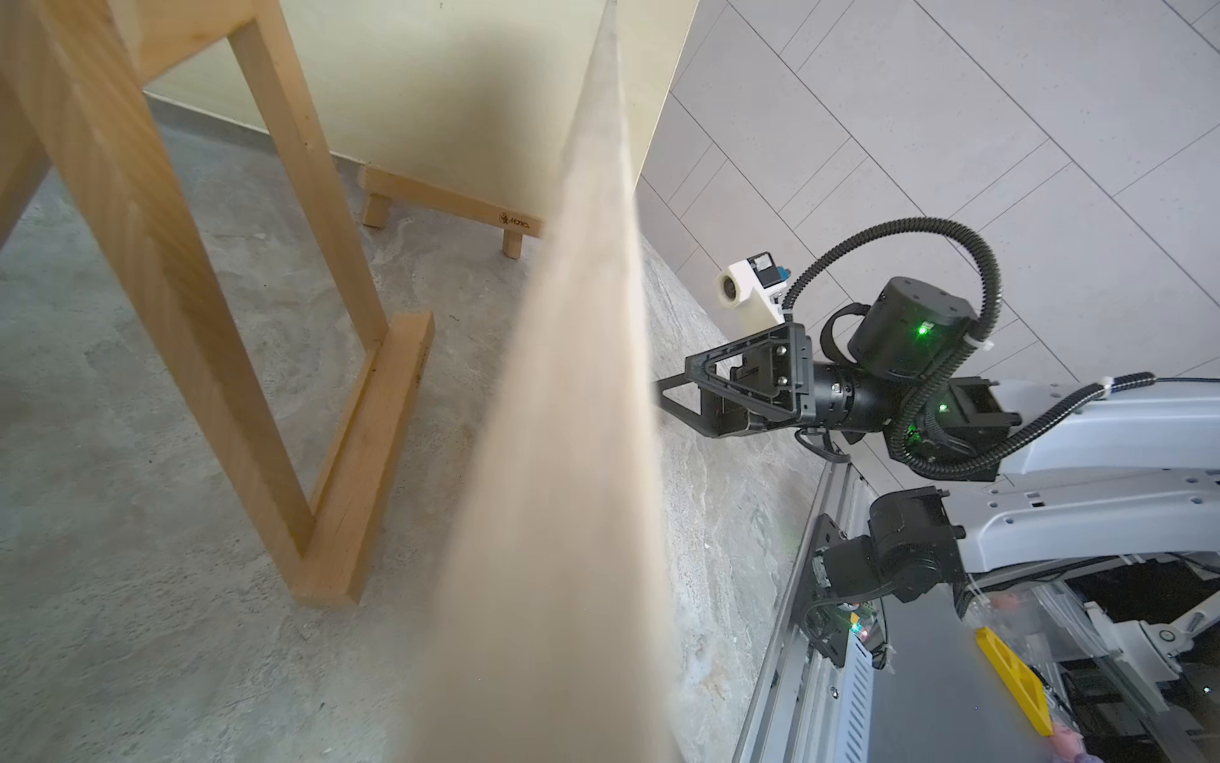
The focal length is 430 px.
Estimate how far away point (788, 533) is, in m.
0.519
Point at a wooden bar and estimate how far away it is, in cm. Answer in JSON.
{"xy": [362, 459], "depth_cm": 24.0}
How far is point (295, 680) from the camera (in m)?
0.211
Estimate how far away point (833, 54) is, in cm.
59.4
